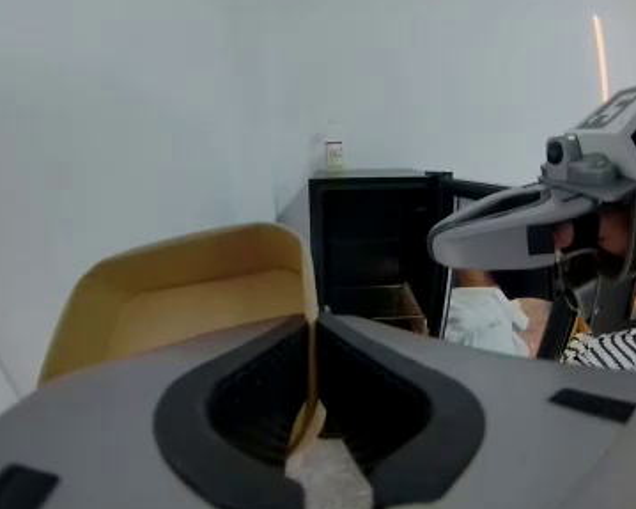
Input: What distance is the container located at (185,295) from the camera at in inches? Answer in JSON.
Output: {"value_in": 6.4}
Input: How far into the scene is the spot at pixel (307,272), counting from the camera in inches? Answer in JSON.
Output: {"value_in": 5.1}
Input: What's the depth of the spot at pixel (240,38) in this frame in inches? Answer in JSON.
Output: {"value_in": 31.2}
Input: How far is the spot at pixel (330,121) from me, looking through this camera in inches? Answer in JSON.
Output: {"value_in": 35.7}
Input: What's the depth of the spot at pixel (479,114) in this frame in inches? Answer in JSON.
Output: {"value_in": 34.9}
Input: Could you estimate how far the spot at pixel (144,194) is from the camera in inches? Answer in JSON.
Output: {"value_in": 19.7}
